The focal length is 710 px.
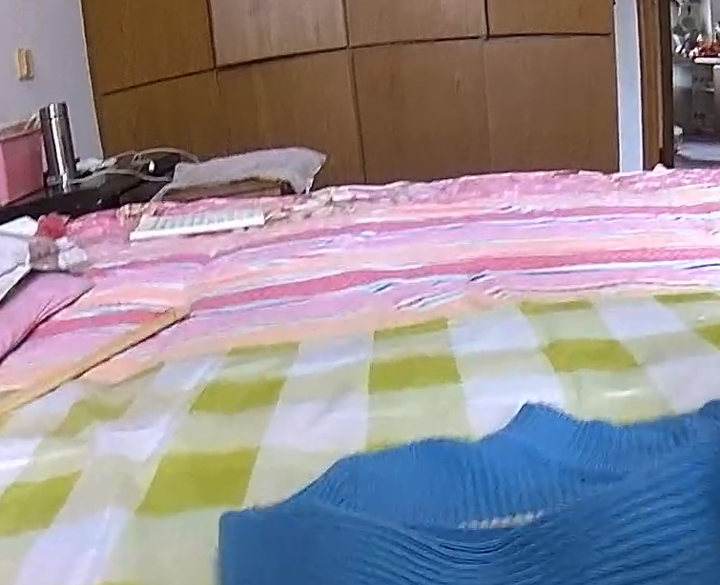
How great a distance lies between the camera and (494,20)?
82.71 inches

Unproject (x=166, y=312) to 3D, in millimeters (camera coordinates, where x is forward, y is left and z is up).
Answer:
(705, 196, -15)

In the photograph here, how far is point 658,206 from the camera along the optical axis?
866 mm

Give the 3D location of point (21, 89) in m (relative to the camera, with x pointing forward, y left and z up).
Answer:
(1.761, 0.930, 0.601)

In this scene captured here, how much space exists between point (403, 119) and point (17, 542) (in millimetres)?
2028

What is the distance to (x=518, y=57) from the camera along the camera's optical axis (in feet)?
6.997

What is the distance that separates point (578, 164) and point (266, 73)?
1032 millimetres

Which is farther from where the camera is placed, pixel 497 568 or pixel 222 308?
pixel 222 308

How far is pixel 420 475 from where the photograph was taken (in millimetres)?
304

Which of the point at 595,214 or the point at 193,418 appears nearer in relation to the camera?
the point at 193,418

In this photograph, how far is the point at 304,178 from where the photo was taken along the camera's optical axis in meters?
1.447

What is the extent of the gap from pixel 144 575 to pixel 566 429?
20.5cm

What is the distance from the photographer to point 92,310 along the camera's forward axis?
75.8 centimetres

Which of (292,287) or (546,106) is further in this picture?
(546,106)

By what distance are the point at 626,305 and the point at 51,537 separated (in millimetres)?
426

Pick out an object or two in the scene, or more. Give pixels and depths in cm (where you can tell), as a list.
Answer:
- green-checked bedsheet [128, 514]: 31.7 cm
- small blue knit sweater [671, 552]
- pink striped quilt [481, 247]: 75.9 cm

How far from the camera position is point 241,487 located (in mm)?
329

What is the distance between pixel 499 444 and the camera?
0.319 metres
